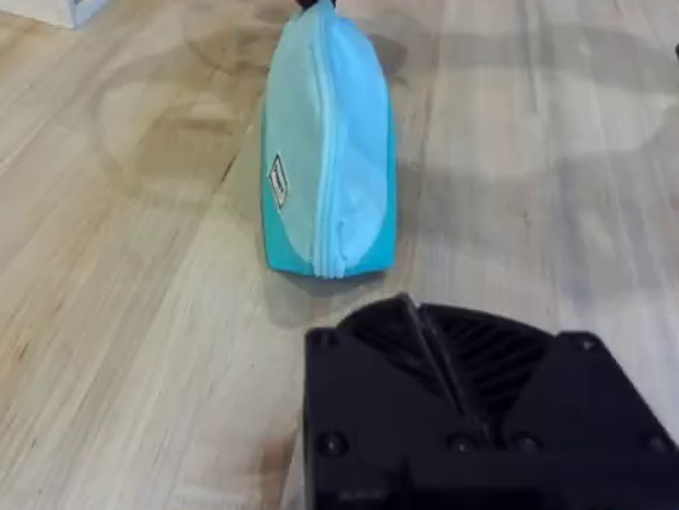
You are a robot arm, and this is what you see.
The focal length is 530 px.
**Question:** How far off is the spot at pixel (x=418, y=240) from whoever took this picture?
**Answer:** Looks like 35.4 centimetres.

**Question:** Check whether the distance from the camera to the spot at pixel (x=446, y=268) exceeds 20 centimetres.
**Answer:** Yes

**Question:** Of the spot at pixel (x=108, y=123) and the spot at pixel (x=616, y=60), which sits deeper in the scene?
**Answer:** the spot at pixel (x=616, y=60)

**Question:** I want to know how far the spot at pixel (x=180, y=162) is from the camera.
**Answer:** Roughly 36.6 centimetres.

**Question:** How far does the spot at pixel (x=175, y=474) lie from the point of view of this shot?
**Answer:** Roughly 24.0 centimetres.

